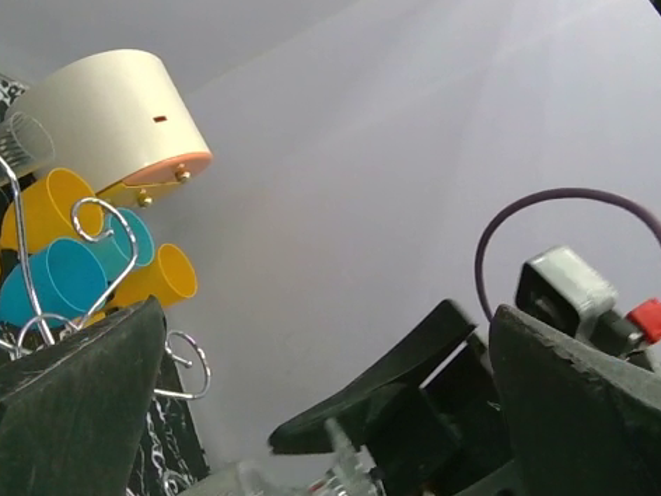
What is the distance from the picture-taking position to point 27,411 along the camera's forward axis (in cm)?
8.5

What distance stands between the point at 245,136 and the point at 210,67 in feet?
0.516

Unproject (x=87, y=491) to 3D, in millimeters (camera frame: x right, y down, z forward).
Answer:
(-47, 47, 105)

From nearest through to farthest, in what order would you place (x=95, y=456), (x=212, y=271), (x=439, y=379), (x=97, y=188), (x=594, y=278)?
(x=95, y=456), (x=594, y=278), (x=439, y=379), (x=97, y=188), (x=212, y=271)

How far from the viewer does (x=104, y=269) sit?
66.9 cm

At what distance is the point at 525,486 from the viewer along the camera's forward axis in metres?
0.121

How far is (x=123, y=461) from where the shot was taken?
123mm

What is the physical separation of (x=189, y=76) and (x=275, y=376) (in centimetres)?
59.5

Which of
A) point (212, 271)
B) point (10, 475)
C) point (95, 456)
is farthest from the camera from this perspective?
point (212, 271)

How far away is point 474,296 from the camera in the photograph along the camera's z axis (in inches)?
33.56

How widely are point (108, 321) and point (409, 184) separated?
0.814 m

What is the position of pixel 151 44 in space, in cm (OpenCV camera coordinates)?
(-31.2, -35.6, 95.4)

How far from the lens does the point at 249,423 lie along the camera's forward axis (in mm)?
952

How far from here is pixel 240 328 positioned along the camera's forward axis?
98.3 cm

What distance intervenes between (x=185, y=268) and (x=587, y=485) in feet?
2.439

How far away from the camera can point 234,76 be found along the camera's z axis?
1.076 m

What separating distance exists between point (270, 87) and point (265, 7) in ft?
0.467

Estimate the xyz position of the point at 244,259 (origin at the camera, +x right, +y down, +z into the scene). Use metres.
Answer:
(-0.156, 0.022, 0.999)

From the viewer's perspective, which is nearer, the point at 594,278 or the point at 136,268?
the point at 594,278

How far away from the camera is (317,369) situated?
0.927m

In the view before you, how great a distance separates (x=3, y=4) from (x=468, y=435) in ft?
2.802

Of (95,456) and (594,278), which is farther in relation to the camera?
(594,278)

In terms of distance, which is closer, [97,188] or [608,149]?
[97,188]
